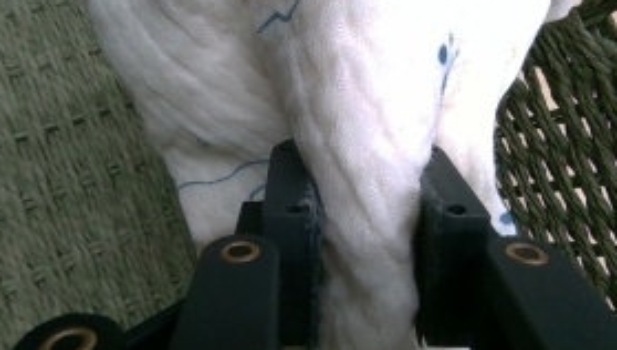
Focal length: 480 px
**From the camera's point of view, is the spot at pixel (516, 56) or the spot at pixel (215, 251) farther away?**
The spot at pixel (516, 56)

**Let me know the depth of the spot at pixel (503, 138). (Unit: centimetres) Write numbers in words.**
Twenty-two centimetres

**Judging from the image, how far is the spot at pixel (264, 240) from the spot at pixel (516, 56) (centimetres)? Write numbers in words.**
Seven centimetres

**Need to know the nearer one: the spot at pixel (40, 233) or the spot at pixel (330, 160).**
The spot at pixel (330, 160)

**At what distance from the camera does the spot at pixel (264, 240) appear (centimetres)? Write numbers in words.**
Seven centimetres

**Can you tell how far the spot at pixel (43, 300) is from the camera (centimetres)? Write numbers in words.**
Eighteen centimetres

